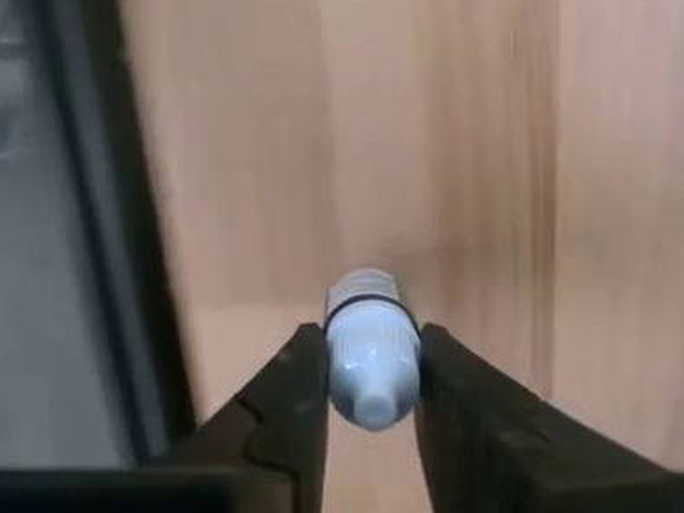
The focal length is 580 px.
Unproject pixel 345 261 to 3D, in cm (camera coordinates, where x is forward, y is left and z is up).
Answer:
(13.3, -0.1, -0.1)

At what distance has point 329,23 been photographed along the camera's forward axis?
0.119m

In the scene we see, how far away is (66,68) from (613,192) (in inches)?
4.81

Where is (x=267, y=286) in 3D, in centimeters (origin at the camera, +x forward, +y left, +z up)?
(14.1, 1.8, -0.7)

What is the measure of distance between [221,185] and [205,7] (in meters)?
0.039

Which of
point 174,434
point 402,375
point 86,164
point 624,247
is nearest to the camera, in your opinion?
point 402,375

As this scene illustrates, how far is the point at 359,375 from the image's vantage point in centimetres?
8.8

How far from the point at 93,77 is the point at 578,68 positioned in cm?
10.3

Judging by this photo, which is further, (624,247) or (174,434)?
(174,434)

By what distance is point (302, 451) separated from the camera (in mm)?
64

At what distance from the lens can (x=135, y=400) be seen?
156 mm

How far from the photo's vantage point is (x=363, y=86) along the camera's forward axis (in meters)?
0.121

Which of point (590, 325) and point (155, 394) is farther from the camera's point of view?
point (155, 394)

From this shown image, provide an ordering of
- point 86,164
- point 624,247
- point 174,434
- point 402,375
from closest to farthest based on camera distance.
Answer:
point 402,375
point 624,247
point 86,164
point 174,434

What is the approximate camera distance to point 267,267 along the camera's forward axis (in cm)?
14.0

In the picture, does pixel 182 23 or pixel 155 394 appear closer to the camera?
pixel 182 23

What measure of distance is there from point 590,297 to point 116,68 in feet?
0.384

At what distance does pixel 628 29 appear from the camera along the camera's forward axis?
0.344 feet

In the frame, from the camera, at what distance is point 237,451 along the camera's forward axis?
0.060 m

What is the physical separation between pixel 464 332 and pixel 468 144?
42 mm

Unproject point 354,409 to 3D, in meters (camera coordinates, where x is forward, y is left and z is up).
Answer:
(0.088, -0.002, -0.023)

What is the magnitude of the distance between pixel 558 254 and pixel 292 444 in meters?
0.078

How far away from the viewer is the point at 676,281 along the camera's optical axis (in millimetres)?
115
